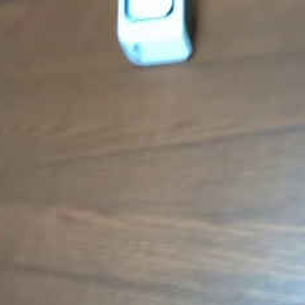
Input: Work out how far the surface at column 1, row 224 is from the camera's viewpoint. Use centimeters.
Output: 57.9 centimeters.
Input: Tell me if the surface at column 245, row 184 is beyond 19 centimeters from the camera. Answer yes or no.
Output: Yes.
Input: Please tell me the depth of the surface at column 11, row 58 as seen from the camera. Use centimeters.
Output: 71.4 centimeters.
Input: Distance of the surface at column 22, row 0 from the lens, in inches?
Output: 30.2 inches.
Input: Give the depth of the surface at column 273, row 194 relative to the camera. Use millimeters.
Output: 450 millimeters.
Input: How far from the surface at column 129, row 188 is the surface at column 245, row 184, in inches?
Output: 5.6 inches.
